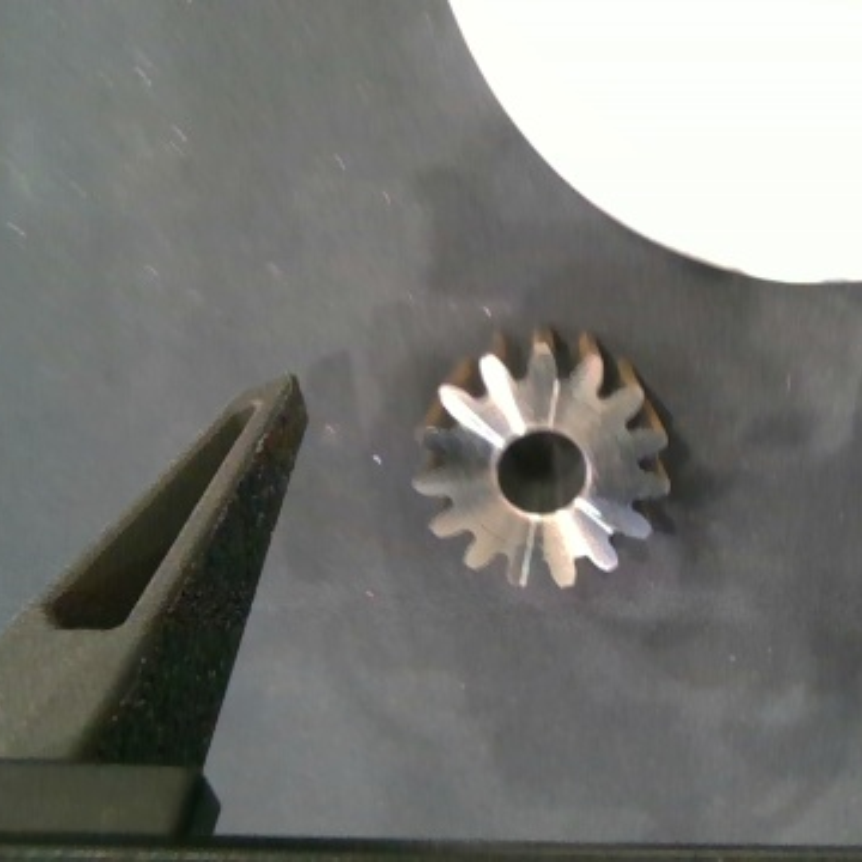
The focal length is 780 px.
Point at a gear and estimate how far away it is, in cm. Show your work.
Location: (544, 446)
Opposite edges: (429, 458), (657, 458)
Size in pixels = 657 − 429 = 228 px
Actual size ≈ 3.8 cm
Distance from the camera = focal length × actual size / size in pixels = 780 × 3.8 / 228 = 13.0 cm
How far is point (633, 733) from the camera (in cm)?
17.3
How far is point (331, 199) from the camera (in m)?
0.14
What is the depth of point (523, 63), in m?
0.13
